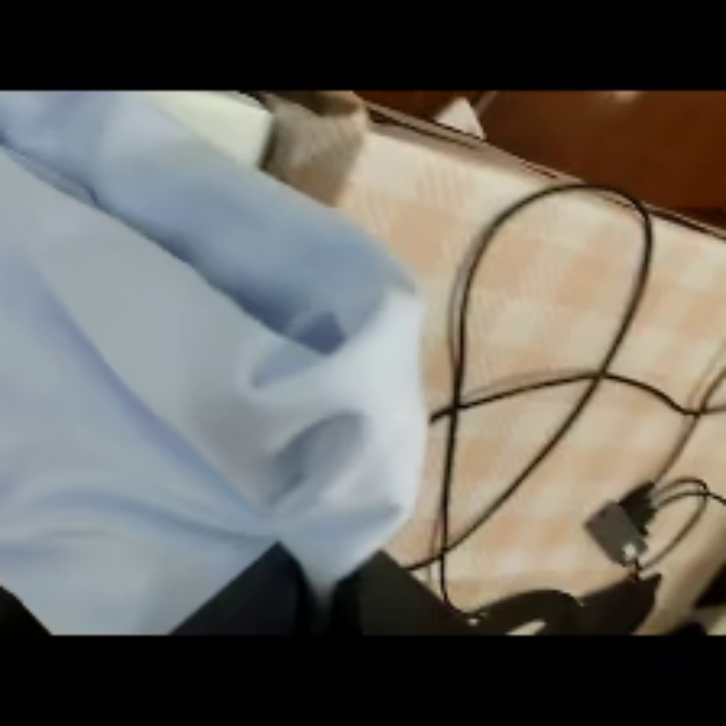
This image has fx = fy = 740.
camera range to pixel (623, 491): 639 millimetres
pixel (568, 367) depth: 503 millimetres
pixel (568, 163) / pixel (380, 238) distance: 1091 millimetres
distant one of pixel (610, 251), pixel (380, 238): pixel (610, 251)
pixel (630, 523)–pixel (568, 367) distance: 210 millimetres
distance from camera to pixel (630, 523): 638 millimetres
